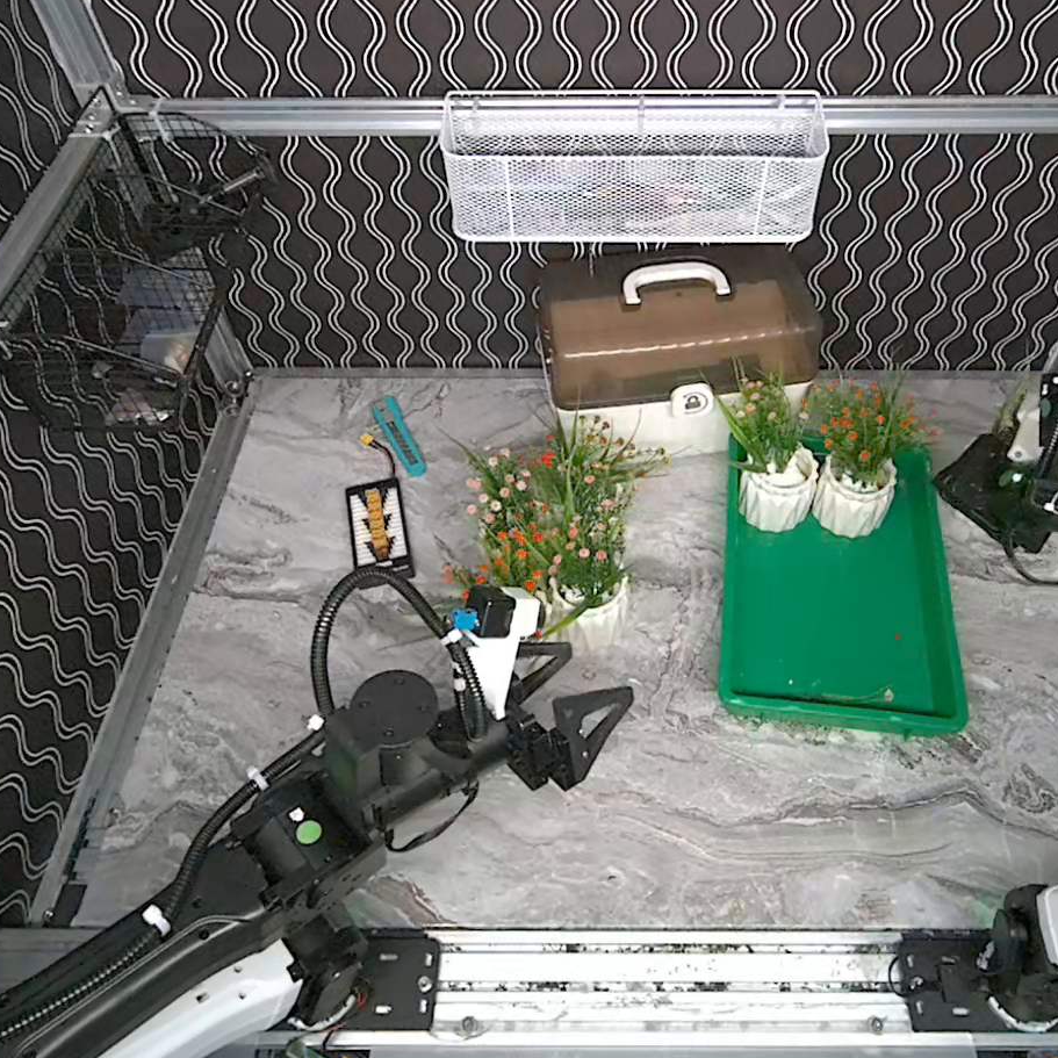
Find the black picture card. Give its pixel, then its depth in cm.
(383, 551), 102.3 cm
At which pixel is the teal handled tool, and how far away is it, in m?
(412, 453), 1.129 m
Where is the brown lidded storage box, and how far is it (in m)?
(652, 340), 0.968 m
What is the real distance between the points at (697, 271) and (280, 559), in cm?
60.6
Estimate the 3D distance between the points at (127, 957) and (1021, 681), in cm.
85.2
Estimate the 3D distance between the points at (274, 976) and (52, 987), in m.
0.180
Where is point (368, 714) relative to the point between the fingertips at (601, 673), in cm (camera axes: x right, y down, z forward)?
-14.9, -1.1, -16.1
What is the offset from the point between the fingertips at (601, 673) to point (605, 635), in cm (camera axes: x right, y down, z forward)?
0.4, 1.3, 22.6
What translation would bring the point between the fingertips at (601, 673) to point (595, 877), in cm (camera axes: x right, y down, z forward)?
-0.6, 21.6, 9.9
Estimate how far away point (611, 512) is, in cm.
90.2
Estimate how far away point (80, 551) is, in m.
0.913
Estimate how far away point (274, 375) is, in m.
1.253
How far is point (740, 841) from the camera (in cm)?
84.0
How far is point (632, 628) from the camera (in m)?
0.976
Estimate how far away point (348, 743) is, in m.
0.542
